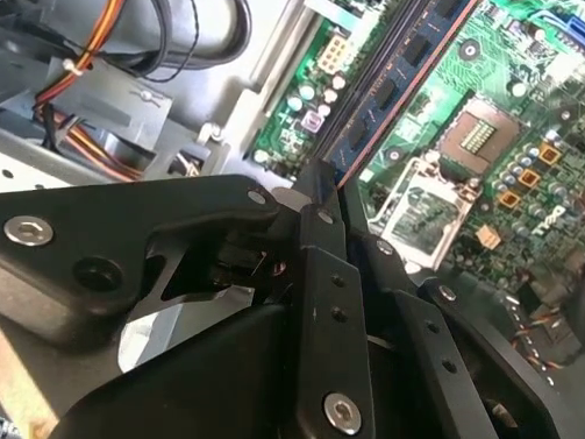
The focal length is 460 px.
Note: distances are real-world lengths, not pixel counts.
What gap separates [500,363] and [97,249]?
0.082m

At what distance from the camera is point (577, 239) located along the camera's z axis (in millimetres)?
318

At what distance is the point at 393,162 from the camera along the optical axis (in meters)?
0.293

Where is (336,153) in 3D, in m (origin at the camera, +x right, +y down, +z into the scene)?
(0.016, -0.024, 0.165)

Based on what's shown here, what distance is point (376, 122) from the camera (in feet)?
0.500

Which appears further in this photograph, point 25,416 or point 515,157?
point 515,157

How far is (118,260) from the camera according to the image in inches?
2.90

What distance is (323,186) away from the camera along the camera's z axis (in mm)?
142

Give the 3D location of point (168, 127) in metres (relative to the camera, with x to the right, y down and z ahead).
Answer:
(-0.076, -0.056, 0.281)

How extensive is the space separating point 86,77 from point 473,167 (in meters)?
0.230

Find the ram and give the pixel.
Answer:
[409, 58]

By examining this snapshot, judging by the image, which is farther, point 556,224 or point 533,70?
point 556,224

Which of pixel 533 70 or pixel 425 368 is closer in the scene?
pixel 425 368

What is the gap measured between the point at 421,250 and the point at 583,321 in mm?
103

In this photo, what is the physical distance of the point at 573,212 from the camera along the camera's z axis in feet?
1.006

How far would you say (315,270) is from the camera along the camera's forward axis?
0.302ft

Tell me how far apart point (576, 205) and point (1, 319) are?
0.333 metres

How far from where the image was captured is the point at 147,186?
3.68 inches
